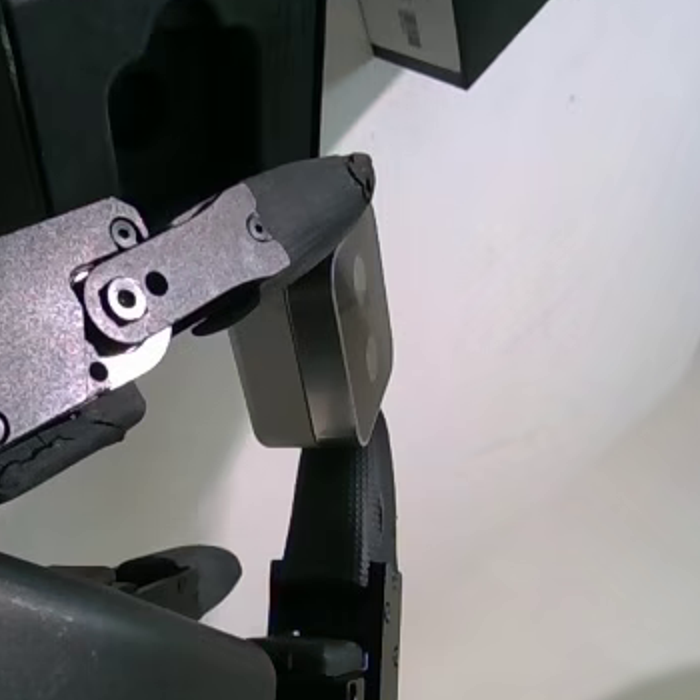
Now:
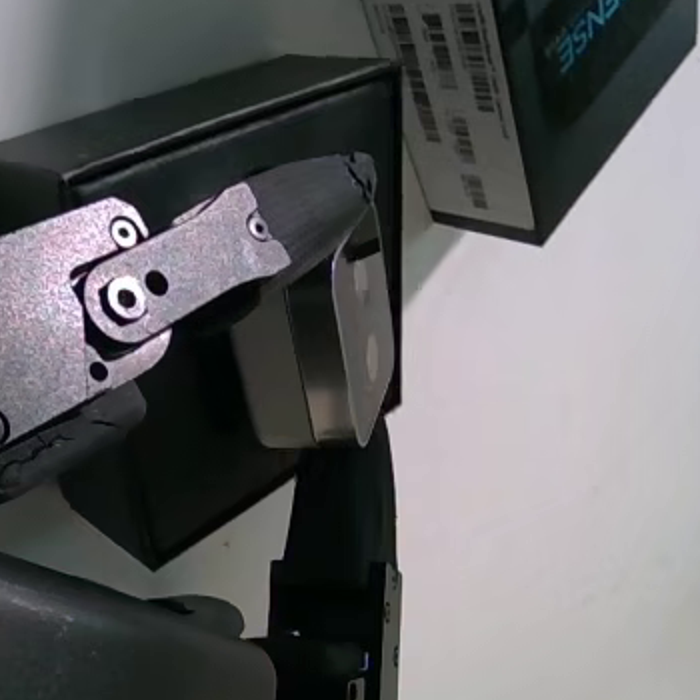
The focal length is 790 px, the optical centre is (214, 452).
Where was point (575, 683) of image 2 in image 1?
[484, 514]
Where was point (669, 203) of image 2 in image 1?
[622, 55]
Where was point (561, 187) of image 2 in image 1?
[491, 36]
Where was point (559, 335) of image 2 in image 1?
[494, 181]
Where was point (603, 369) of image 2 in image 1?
[537, 219]
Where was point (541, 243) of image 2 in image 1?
[466, 87]
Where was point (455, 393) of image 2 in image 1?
[384, 229]
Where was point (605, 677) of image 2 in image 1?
[514, 512]
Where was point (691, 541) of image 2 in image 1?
[611, 395]
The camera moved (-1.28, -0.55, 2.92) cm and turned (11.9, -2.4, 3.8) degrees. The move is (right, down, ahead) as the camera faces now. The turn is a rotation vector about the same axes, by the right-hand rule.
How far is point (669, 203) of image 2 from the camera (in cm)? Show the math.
Same point in image 1: (622, 55)
Lens distortion: small
With the camera's turn undone = (622, 55) rotated by (-11.9, 2.4, -3.8) degrees = (609, 213)
Parallax in x = 609 - 669 = -60 px
Pixels from centre = 609 - 214 = 395 px
Depth = (focal length × move right - pixels from centre × move ahead) / parallax = (790 × (-1.28) - 395 × 2.92) / (-60) = (-1011.2 - 1153.4) / (-60) = -2164.6 / (-60) = 36.1 cm
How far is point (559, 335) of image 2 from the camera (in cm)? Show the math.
Same point in image 1: (494, 181)
Lens distortion: small
With the camera's turn undone = (494, 181) rotated by (-11.9, 2.4, -3.8) degrees = (504, 334)
Parallax in x = 504 - 559 = -55 px
Pixels from centre = 504 - 214 = 290 px
Depth = (focal length × move right - pixels from centre × move ahead) / parallax = (790 × (-1.28) - 290 × 2.92) / (-55) = (-1011.2 - 846.8) / (-55) = -1858 / (-55) = 33.8 cm
